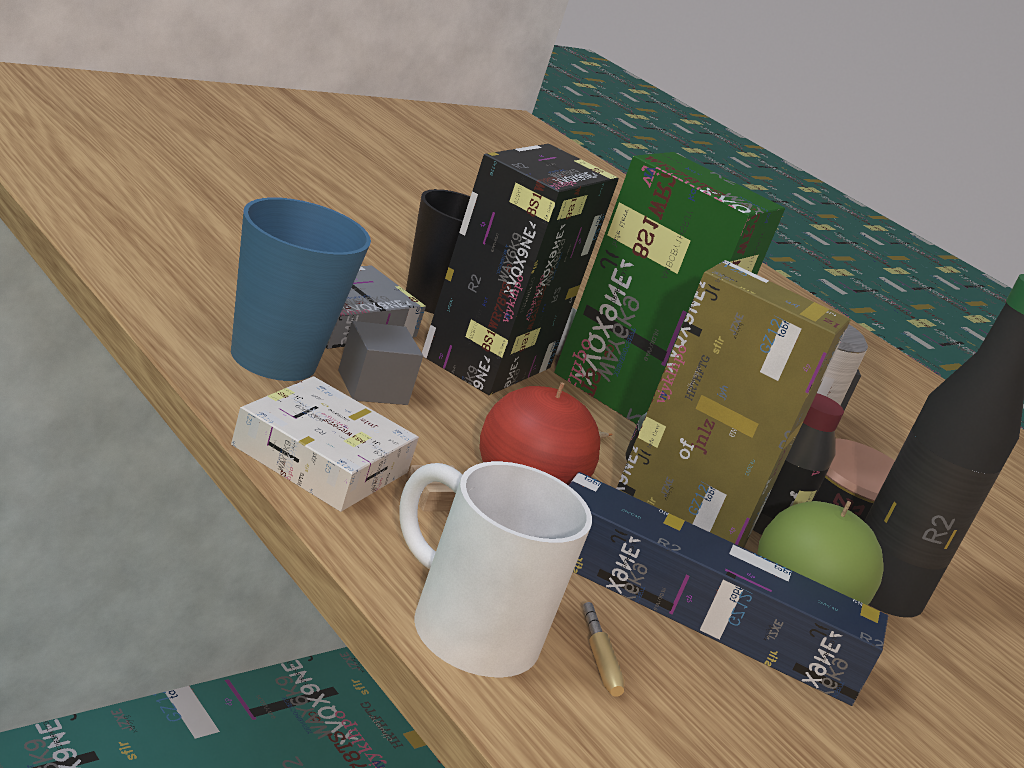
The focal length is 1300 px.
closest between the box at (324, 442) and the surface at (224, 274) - the box at (324, 442)
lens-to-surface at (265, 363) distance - 86.8 cm
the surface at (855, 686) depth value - 74.1 cm
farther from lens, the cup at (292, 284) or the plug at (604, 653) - the cup
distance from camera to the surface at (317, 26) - 145.3 cm
